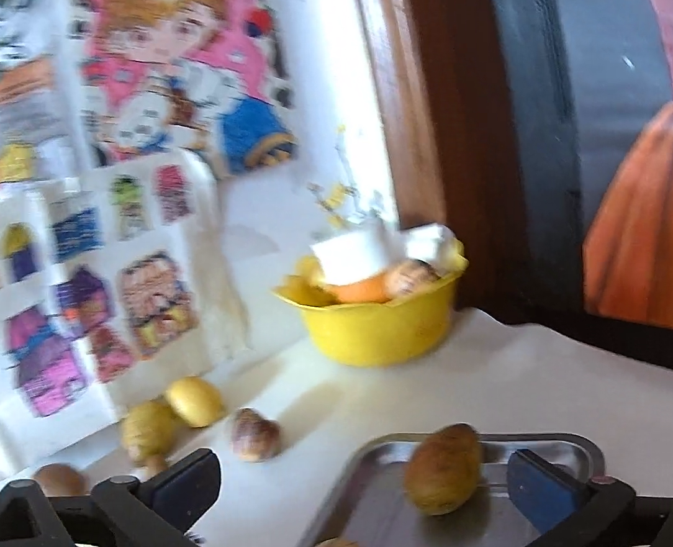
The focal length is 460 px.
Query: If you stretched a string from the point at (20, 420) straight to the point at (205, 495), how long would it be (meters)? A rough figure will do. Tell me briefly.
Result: The direct distance between the point at (20, 420) and the point at (205, 495) works out to 0.41m.
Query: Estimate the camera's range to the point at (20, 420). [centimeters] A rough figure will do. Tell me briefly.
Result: The point at (20, 420) lies at roughly 38cm from the camera.
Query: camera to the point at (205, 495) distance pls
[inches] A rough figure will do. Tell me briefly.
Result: The camera is separated from the point at (205, 495) by 4in.
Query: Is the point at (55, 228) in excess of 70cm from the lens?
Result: No
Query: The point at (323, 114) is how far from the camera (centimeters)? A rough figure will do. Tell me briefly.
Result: The distance between the lens and the point at (323, 114) is 59cm.
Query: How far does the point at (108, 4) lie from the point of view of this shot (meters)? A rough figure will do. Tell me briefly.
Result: The point at (108, 4) sits 0.39m from the camera.
